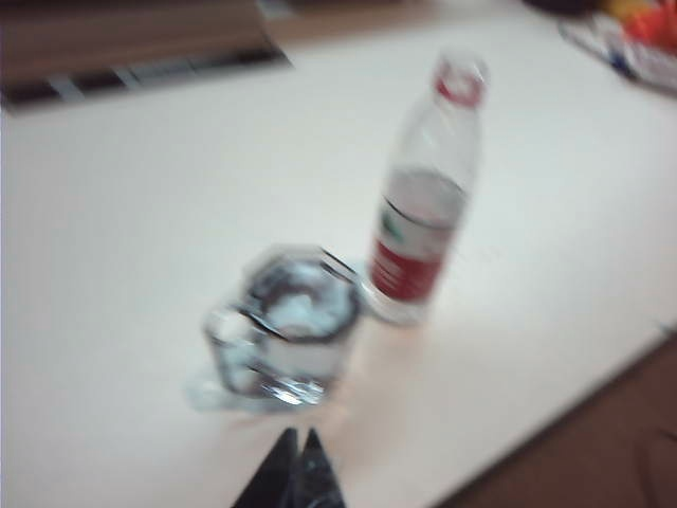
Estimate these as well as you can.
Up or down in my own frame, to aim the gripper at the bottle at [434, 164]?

In the gripper's own frame, pointing straight at the bottle at [434, 164] requires the gripper to move down.

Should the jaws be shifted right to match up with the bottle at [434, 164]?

yes

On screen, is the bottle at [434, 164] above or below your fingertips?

The bottle at [434, 164] appears above the fingertips in the shot.

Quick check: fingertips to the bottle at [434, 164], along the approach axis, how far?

To be level with the bottle at [434, 164], the gripper must still advance 25.8 centimetres.

